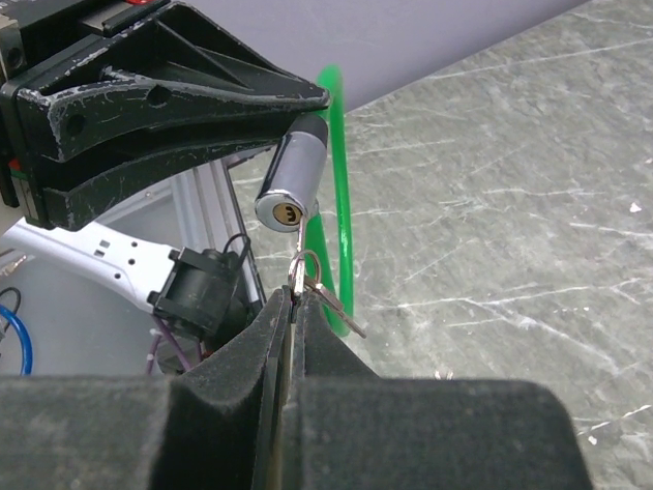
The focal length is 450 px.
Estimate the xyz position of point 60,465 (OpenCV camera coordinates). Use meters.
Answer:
(-0.018, 0.015, 0.029)

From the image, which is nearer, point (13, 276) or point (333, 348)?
point (333, 348)

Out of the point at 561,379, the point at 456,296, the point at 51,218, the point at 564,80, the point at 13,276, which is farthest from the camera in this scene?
the point at 13,276

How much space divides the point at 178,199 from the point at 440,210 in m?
0.393

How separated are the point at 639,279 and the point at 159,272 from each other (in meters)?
0.489

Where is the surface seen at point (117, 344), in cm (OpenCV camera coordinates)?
(-28.1, 13.3, 59.3)

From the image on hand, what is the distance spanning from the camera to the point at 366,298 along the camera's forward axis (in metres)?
0.538

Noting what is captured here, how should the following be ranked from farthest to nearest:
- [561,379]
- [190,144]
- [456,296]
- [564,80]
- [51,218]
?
[564,80], [456,296], [561,379], [190,144], [51,218]

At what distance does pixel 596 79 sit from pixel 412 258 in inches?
13.97

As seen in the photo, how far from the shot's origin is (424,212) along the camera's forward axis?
0.574 metres

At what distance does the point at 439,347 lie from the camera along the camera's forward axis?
49.0cm

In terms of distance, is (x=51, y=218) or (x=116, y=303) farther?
(x=116, y=303)

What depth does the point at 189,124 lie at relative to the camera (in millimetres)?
190

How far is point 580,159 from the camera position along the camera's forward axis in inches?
21.87

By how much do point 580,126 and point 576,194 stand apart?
104 millimetres

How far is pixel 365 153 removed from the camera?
25.41 inches

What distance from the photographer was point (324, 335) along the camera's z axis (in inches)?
3.98

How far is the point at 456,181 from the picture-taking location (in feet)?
1.918

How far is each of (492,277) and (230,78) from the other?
41.0 cm

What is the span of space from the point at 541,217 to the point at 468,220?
82mm

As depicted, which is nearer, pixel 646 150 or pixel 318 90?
pixel 318 90

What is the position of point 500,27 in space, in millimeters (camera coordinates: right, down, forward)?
(272, -340, 706)

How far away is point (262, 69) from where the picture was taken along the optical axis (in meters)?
0.204
